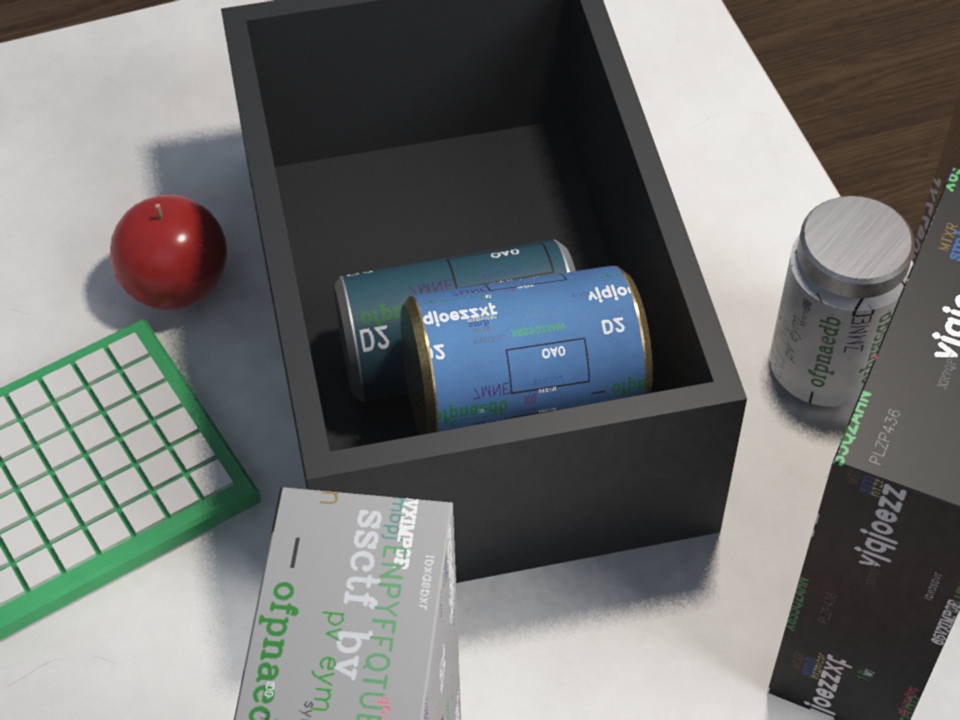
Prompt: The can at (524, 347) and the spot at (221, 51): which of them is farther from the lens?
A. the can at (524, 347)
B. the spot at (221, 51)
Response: B

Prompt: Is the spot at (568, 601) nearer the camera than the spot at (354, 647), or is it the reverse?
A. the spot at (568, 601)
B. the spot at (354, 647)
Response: B

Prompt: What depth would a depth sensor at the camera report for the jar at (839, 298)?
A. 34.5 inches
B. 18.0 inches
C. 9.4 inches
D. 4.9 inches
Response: A

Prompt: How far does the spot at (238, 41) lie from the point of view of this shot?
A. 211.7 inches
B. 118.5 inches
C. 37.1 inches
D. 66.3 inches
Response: C

